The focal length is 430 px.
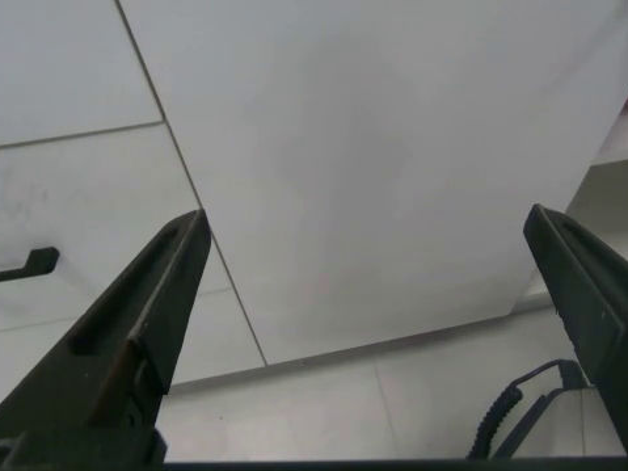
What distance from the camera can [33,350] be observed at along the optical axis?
0.514 meters

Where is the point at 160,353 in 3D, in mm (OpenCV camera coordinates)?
(-32, 25, 92)

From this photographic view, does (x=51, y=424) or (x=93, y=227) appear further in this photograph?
(x=93, y=227)

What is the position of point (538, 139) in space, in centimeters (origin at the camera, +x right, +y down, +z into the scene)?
(20.7, -8.9, 38.6)

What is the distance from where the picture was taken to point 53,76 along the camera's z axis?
0.269m

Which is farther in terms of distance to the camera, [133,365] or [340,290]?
[340,290]

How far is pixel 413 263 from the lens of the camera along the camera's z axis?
507mm

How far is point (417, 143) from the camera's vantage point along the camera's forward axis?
361 millimetres

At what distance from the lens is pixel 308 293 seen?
51.2 cm

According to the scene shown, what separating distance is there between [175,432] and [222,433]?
0.249ft

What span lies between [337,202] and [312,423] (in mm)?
433

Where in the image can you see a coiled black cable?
[496, 413]

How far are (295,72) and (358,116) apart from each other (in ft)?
0.204

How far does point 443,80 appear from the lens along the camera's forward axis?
12.50 inches

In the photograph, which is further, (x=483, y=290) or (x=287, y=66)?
(x=483, y=290)

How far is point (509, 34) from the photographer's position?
0.298m

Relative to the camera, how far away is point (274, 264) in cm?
45.5

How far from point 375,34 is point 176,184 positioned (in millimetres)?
188
